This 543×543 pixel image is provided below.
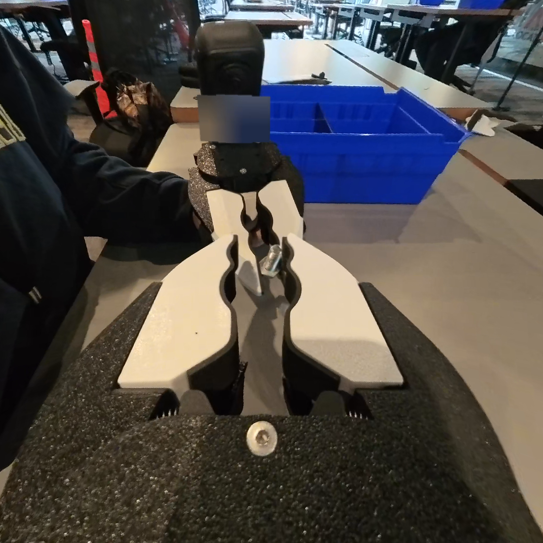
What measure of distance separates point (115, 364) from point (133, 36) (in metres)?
1.539

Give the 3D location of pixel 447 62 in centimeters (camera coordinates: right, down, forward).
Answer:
(176.2, -210.3, 258.8)

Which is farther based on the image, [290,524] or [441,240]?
[441,240]

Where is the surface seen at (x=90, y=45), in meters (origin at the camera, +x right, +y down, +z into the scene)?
(-0.842, -1.051, 1.128)

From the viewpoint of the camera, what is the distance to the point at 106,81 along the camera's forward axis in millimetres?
1077

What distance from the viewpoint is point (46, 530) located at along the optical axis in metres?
0.039

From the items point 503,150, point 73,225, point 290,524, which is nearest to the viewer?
point 290,524

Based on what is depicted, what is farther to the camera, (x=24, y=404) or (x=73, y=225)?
(x=73, y=225)

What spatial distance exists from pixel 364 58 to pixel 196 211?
1227 mm

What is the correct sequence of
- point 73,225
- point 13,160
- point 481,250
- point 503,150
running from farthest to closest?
1. point 503,150
2. point 481,250
3. point 73,225
4. point 13,160

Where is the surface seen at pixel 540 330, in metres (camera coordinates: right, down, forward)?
(0.245, 0.053, 0.251)

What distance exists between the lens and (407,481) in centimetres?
4.6

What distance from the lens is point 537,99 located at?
316.2 cm

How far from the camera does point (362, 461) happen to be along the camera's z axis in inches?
1.88

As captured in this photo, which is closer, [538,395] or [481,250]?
[538,395]

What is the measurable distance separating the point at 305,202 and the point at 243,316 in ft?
0.672

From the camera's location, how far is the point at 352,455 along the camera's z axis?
48mm

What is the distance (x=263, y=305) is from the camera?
255 mm

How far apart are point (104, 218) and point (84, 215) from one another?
2.6 cm

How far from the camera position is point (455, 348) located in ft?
0.772

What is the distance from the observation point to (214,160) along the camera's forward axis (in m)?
0.214

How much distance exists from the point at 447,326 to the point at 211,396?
21.7 cm

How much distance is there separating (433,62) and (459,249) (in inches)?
144.82
